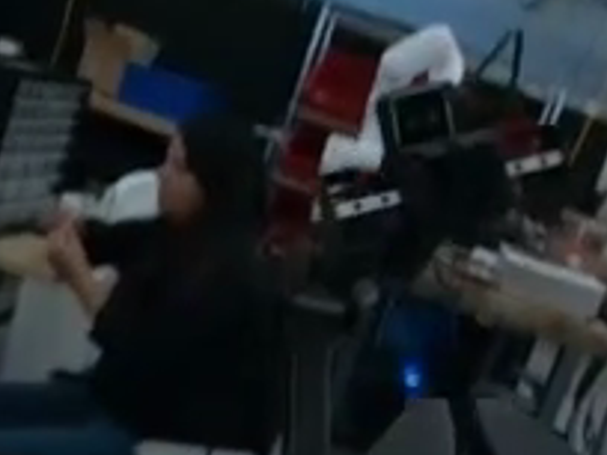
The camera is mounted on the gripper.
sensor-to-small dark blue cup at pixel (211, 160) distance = no small dark blue cup visible
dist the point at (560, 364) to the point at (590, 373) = 0.7 ft
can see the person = true
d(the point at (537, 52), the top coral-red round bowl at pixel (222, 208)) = not in frame
